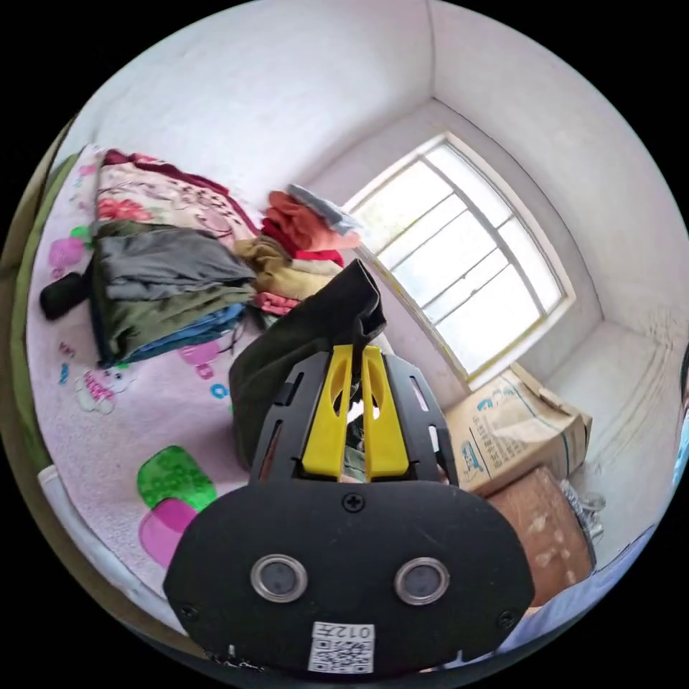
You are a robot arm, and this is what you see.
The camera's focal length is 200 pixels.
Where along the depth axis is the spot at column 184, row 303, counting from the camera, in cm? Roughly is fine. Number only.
34
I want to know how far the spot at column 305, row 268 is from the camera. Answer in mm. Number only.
708
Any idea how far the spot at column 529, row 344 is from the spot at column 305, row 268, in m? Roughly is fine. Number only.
2.69
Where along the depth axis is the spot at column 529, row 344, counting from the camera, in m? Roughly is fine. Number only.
1.89
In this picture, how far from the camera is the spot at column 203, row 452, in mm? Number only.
305
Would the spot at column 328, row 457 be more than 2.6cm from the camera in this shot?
yes
